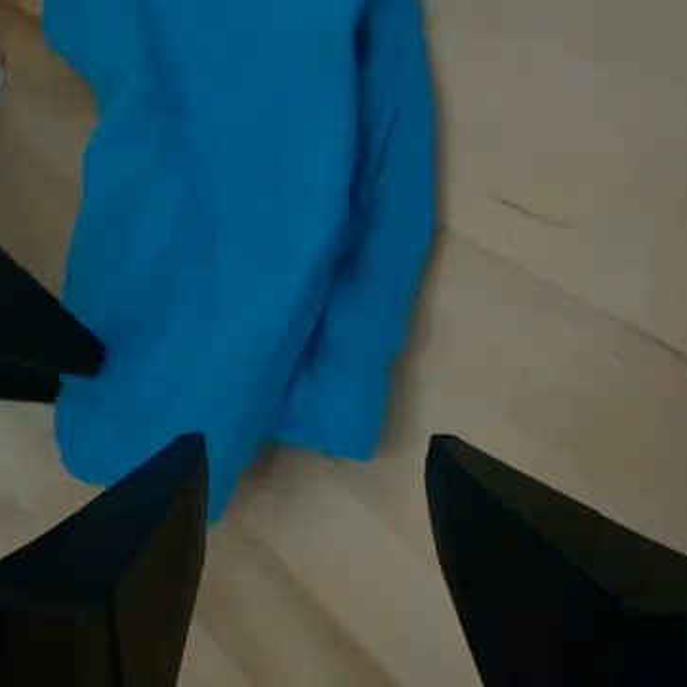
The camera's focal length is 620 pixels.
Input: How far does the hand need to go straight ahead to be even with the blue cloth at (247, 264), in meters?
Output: approximately 0.121 meters
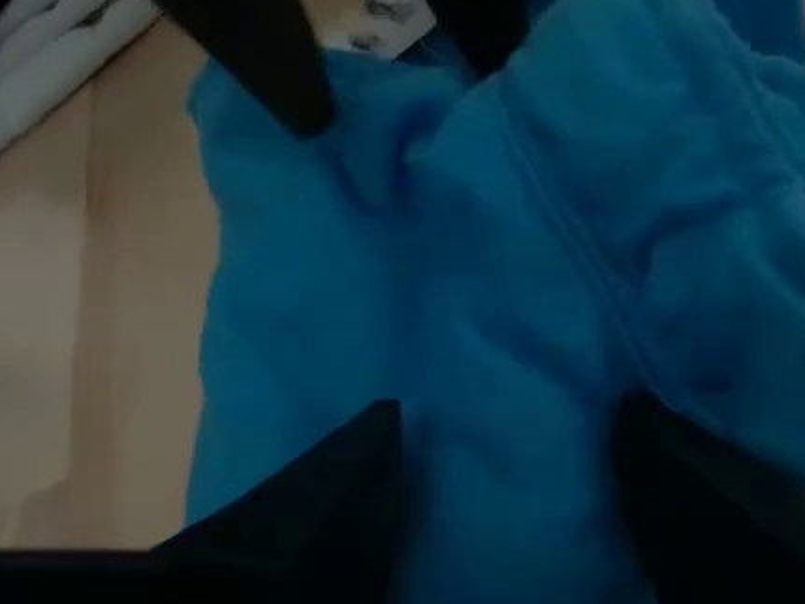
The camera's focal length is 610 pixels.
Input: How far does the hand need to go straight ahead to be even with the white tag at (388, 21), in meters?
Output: approximately 0.112 meters
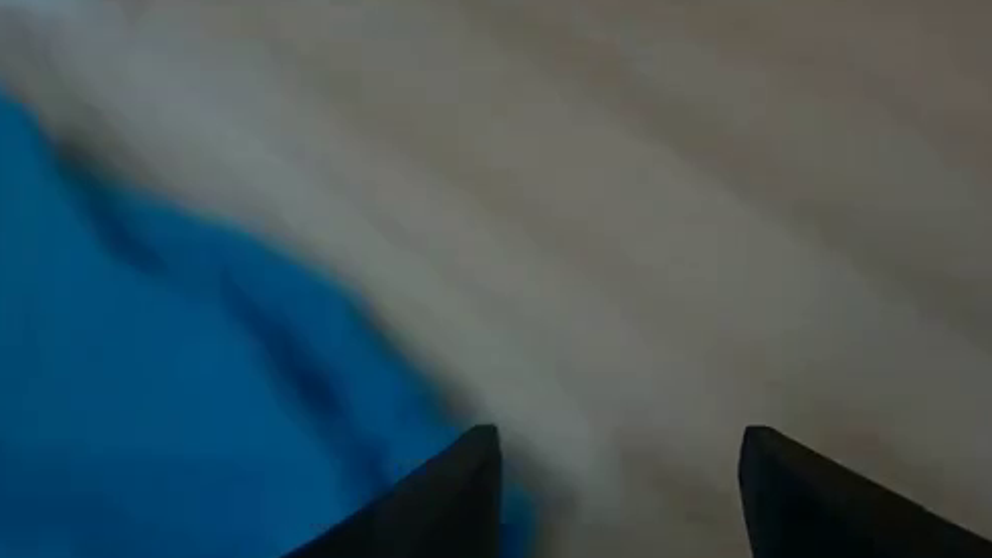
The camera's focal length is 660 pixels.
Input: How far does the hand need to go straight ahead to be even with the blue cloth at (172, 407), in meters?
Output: approximately 0.071 meters
